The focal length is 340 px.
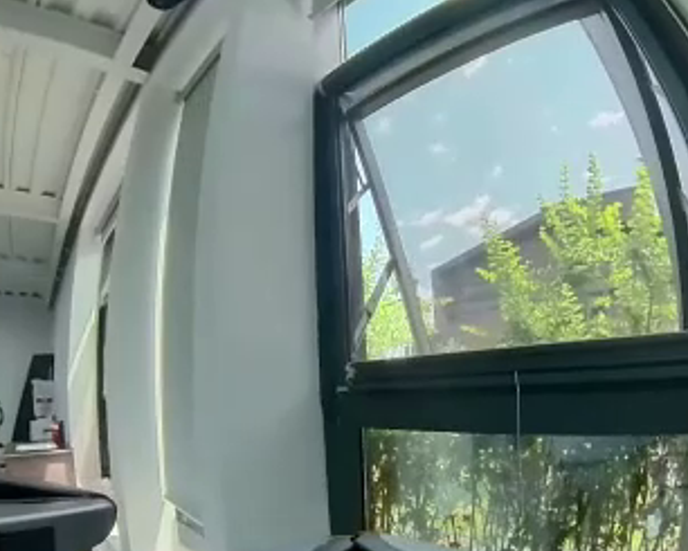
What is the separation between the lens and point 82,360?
2.379 metres

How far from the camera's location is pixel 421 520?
0.601 meters

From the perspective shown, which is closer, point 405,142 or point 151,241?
point 405,142

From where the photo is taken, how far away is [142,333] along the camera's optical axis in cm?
121.5

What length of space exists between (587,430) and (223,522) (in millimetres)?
577

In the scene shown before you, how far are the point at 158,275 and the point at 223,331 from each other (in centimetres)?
96.6

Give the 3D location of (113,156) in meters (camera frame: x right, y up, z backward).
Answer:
(-1.431, 0.815, -1.983)

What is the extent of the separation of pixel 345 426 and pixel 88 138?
7.728ft

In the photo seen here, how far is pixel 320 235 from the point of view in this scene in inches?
30.60

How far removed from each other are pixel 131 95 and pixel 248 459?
2.053 m

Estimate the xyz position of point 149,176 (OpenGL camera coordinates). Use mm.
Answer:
(-841, 464, -1429)

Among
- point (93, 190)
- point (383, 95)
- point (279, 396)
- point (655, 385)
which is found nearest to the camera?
point (655, 385)

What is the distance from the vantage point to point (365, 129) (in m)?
0.972

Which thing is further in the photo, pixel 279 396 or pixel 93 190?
pixel 93 190

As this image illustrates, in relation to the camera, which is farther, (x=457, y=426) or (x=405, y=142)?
(x=405, y=142)

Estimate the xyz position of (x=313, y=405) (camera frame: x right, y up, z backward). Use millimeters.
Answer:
(-63, -258, -645)

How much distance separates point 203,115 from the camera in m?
1.349

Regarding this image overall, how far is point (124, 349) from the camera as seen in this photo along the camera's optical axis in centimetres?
115.8

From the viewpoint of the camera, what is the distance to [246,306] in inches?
23.13

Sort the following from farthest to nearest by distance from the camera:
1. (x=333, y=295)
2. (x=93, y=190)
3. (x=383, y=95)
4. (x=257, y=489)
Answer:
(x=93, y=190) → (x=383, y=95) → (x=333, y=295) → (x=257, y=489)

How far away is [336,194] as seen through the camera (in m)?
0.797

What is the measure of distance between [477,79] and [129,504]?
5.604 feet

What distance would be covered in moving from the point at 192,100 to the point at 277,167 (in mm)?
1127
